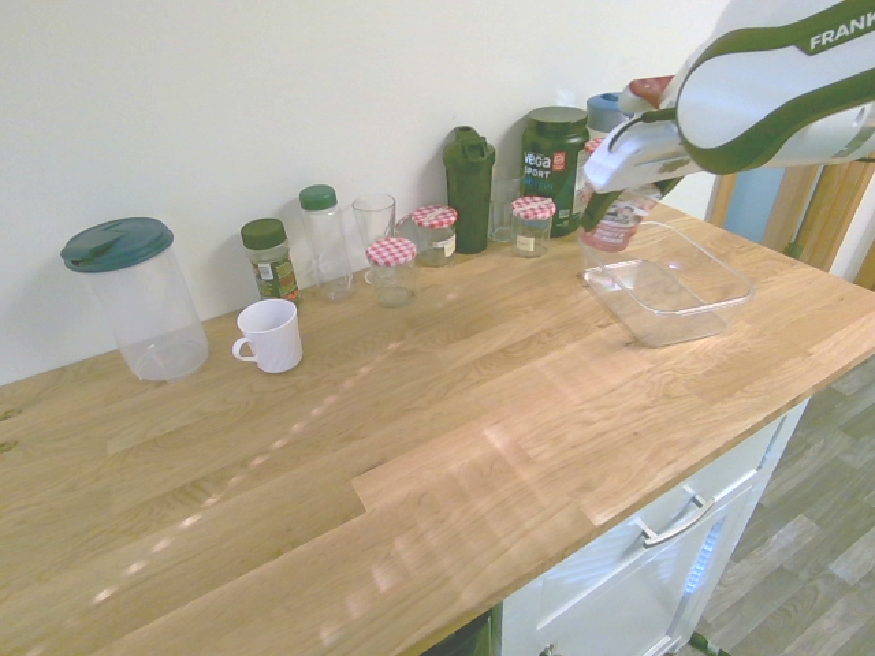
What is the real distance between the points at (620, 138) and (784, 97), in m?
0.196
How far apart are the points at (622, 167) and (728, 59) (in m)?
0.166
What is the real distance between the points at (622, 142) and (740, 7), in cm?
14.2
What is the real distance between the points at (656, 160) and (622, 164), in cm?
4.5
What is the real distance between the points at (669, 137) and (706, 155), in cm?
11.8
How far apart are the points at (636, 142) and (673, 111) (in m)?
0.043
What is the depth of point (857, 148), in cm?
42.8
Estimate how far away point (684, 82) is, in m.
0.540
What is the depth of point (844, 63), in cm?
33.7
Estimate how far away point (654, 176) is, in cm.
60.5
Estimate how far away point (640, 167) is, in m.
0.572
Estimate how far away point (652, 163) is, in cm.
57.5
